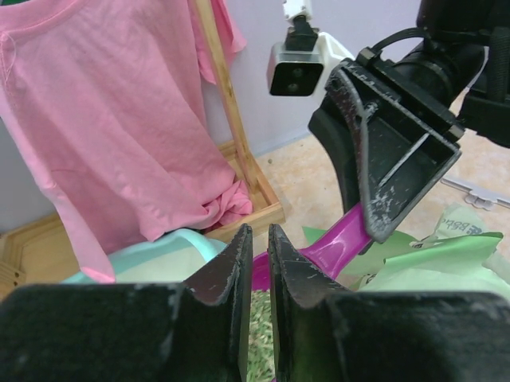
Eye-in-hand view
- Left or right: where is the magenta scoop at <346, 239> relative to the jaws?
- Right!
